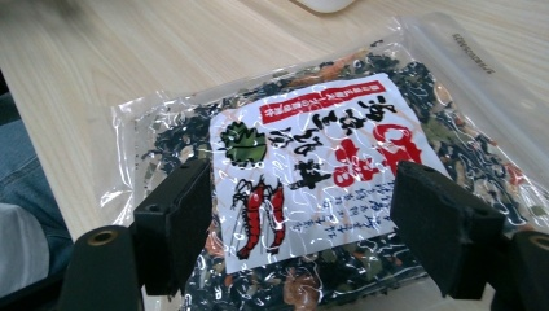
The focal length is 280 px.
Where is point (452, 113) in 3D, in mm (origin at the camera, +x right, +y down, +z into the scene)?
(103, -24, 161)

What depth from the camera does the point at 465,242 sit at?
6.5 cm

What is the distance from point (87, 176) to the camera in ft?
0.646

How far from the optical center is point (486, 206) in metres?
0.066

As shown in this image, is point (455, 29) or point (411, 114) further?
point (455, 29)

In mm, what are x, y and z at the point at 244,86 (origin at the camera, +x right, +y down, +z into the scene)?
(-22, -51, 210)

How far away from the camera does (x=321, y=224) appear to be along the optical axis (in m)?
0.140

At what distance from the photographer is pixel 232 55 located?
232 millimetres

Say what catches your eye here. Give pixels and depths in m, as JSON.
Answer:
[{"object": "label", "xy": [317, 162], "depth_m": 0.154}]

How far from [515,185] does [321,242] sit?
0.342 feet

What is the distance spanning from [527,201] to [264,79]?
0.171 m

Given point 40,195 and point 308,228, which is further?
point 40,195

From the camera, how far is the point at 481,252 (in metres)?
0.065

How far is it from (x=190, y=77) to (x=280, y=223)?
147mm

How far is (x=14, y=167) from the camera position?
0.326 meters

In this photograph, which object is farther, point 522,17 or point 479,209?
point 522,17

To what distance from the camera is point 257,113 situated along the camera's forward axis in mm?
178

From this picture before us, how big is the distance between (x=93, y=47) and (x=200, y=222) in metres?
0.272
